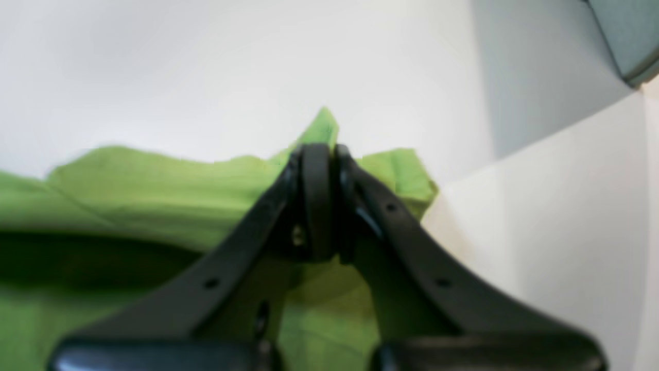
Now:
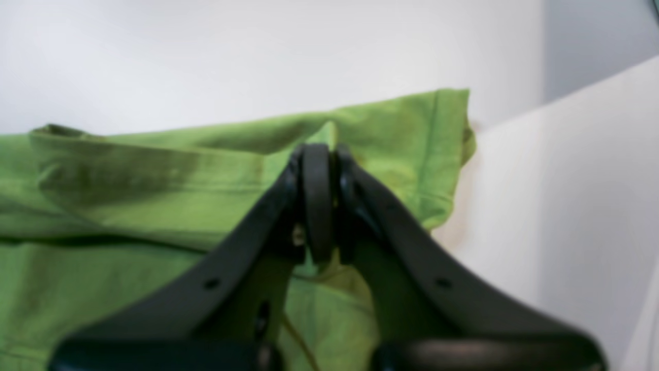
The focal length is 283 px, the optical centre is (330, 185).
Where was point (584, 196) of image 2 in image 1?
[551, 234]
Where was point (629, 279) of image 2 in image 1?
[617, 314]
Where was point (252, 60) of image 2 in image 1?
[246, 135]
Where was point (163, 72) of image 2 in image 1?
[172, 148]
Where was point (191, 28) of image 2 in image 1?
[197, 114]
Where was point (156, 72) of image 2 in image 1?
[166, 149]
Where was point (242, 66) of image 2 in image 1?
[237, 141]
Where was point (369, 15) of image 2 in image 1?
[341, 98]
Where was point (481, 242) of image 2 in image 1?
hidden
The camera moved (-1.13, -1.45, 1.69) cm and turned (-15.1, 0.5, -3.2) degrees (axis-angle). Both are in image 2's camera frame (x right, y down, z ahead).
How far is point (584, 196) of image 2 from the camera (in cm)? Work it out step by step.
In image 1: (551, 234)
Lens distortion: small
Corrected for the turn = (551, 234) rotated by (15.1, -0.5, 3.2) degrees = (543, 171)
Shift in x = 543 - 584 = -41 px
Pixels from centre = 543 - 330 = 213 px
Depth = (focal length · move right - pixels from centre · move ahead) / shift = (283 · (-1.13) - 213 · 1.69) / (-41) = (-319.79 - 359.97) / (-41) = -679.76 / (-41) = 16.6 cm
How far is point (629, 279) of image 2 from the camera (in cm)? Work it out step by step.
In image 1: (617, 314)
Lens distortion: too large to triangulate
Depth by eye ≈ 15.8 cm
